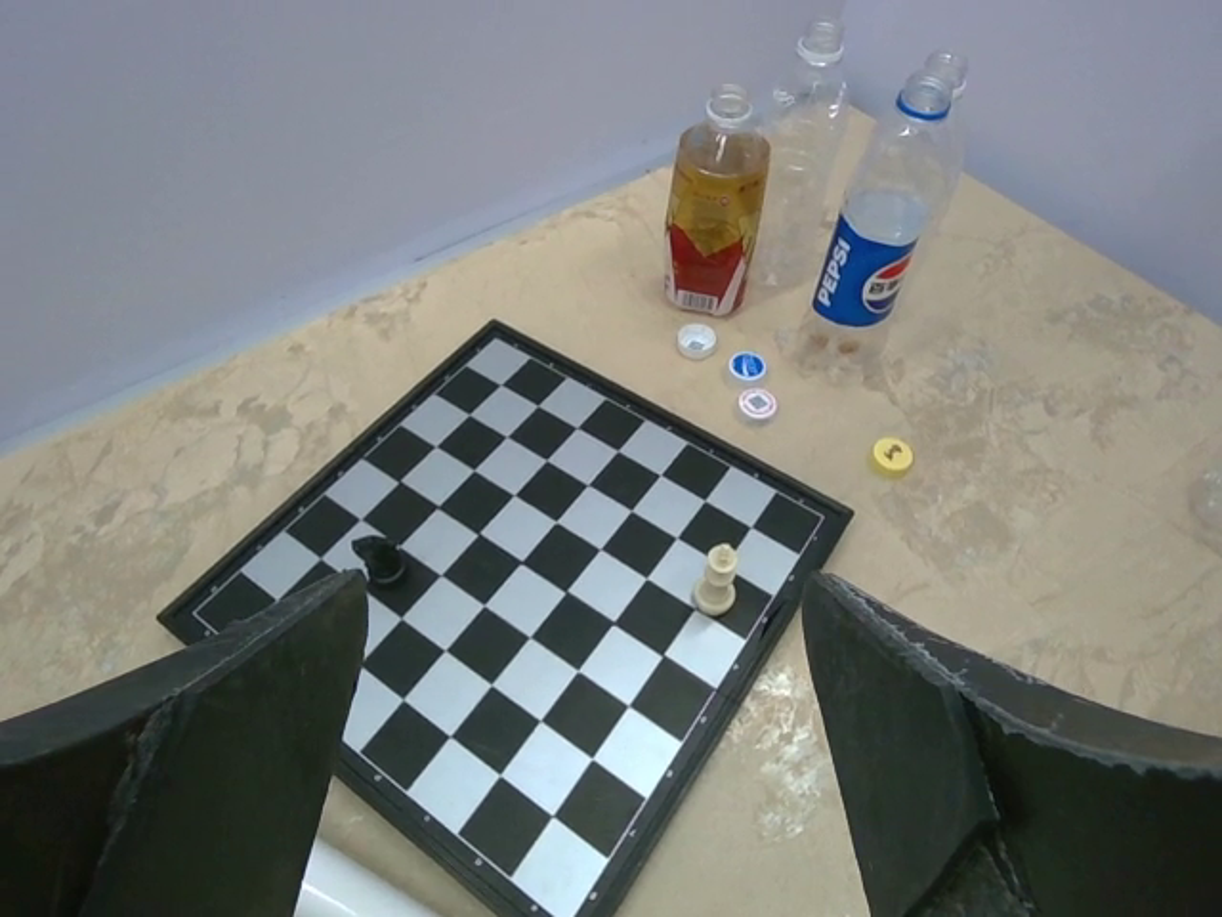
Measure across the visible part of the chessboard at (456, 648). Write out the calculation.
Actual size: about 31.6 cm
Edges: (365, 799), (617, 386)
Size in the image = sqrt((617 - 365)^2 + (799 - 386)^2) = 484 px
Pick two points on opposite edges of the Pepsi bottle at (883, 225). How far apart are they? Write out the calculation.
Actual size: about 21.5 cm
Edges: (821, 366), (946, 83)
Size in the image = sqrt((946 - 821)^2 + (366 - 83)^2) = 309 px
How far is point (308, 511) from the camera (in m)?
0.491
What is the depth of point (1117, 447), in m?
0.561
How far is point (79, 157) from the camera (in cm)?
47.7
